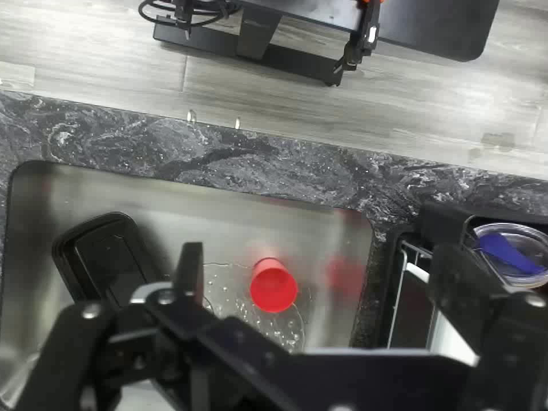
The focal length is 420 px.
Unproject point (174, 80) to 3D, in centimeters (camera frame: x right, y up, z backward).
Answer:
(-33.0, 41.7, -137.6)

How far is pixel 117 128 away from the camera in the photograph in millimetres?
549

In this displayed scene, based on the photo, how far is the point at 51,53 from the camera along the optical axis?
1322 mm

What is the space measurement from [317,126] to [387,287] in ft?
3.023

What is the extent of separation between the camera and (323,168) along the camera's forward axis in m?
0.598

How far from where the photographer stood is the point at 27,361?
0.701 meters

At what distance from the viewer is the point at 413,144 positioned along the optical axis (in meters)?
1.502

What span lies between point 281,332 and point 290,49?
35.65 inches

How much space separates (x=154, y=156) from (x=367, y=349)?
433 mm

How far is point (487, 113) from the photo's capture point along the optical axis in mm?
1507

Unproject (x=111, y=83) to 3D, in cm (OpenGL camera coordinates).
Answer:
(-54.1, 40.7, -135.8)

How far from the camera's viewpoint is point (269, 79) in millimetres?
1401

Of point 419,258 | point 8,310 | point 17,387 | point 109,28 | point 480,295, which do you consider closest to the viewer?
point 480,295

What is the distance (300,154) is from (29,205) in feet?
1.398

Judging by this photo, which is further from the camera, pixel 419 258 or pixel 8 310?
pixel 8 310

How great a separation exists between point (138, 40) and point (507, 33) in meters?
1.221

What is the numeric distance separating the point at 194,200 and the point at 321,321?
32.7 cm

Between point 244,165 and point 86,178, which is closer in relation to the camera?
point 244,165

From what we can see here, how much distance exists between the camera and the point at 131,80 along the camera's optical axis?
1363mm

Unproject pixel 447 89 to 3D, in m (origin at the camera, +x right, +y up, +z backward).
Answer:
(0.585, 0.393, -1.475)

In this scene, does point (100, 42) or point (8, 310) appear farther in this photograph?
point (100, 42)

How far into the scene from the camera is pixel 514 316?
11.1 centimetres

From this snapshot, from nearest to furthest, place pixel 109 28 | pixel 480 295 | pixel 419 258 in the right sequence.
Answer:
pixel 480 295, pixel 419 258, pixel 109 28
